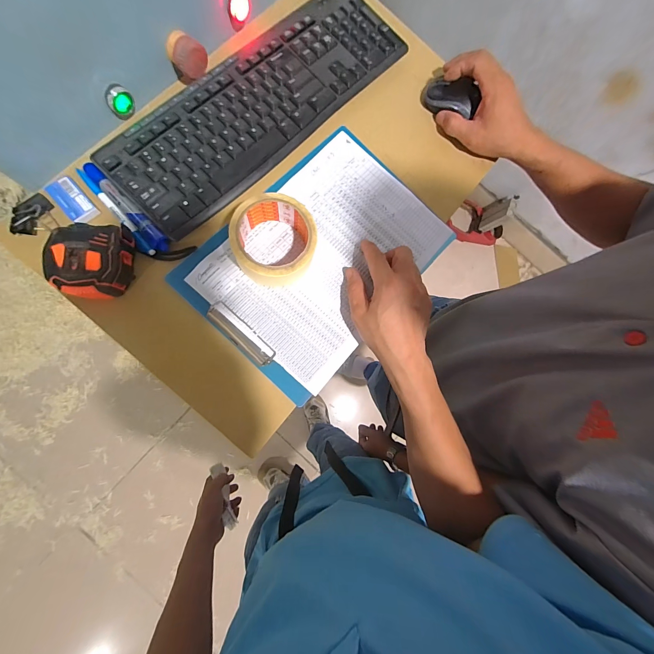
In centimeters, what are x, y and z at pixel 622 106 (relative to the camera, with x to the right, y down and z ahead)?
(99.3, -74.2, 100.5)

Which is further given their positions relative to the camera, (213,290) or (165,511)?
(165,511)

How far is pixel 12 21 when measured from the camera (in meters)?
0.251

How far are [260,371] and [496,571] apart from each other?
281 mm

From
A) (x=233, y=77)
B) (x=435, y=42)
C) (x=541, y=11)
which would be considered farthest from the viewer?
(x=435, y=42)

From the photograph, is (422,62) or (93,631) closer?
(422,62)

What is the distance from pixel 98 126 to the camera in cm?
35.7

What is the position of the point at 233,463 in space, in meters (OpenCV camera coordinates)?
(-0.431, 0.625, 1.373)

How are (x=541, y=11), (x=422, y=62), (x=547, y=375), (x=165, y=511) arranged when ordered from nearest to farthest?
1. (x=547, y=375)
2. (x=422, y=62)
3. (x=541, y=11)
4. (x=165, y=511)

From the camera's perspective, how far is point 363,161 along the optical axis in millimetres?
416

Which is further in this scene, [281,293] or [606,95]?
[606,95]

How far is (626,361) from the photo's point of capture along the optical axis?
0.260 m

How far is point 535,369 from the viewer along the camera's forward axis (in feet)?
1.090

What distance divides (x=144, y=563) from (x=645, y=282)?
1.792 m

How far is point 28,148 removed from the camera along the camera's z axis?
329mm

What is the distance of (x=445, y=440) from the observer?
13.30 inches

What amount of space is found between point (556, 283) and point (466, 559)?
0.322 m

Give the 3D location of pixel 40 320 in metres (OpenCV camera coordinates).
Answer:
(-1.343, -0.028, 1.403)

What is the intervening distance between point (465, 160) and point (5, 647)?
2.350 meters

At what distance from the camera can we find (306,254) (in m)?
0.341

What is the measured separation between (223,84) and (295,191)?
161 millimetres

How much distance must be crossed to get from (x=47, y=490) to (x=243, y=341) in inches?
62.37

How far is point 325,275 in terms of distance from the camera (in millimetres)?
386
